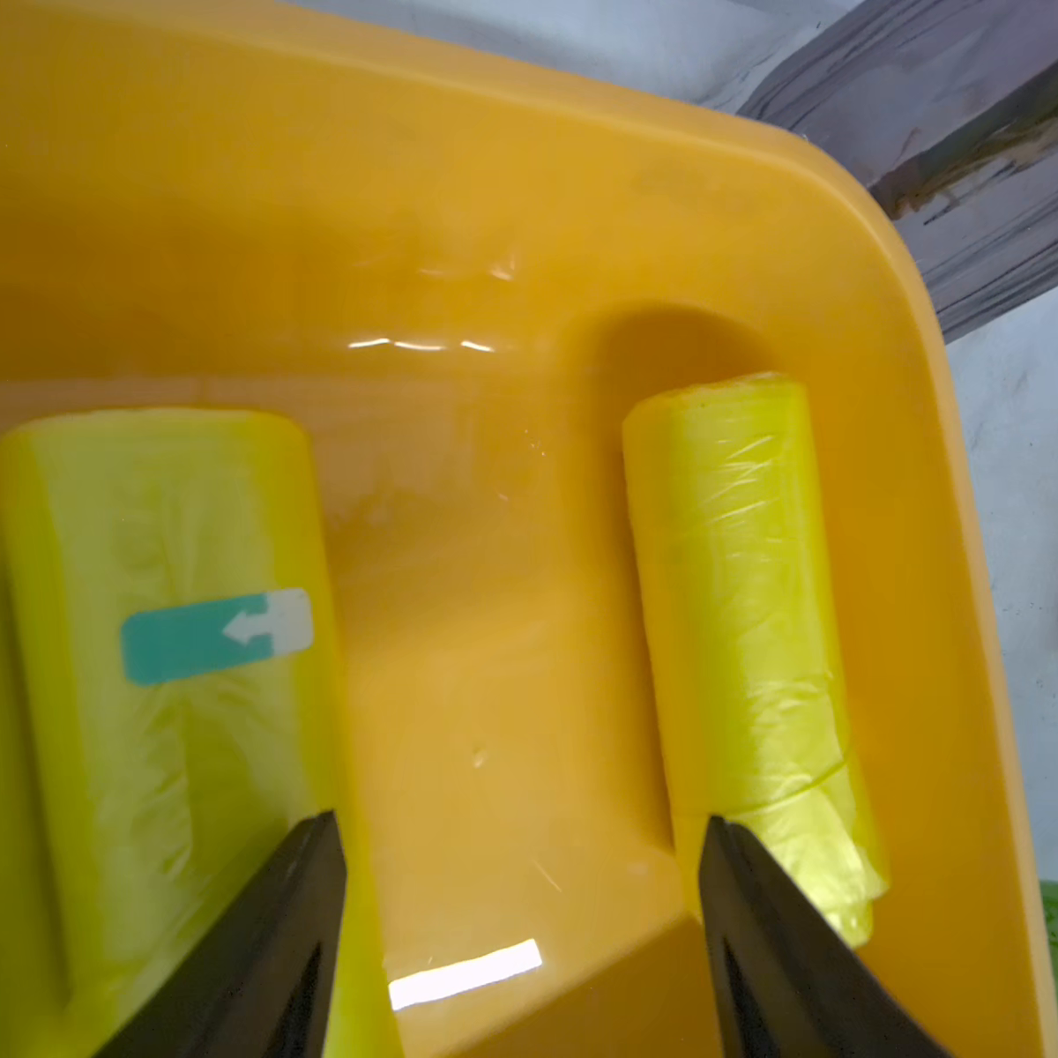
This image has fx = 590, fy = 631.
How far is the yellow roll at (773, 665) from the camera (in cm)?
14.6
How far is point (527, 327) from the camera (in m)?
0.163
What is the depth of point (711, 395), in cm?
14.6
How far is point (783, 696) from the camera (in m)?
0.139
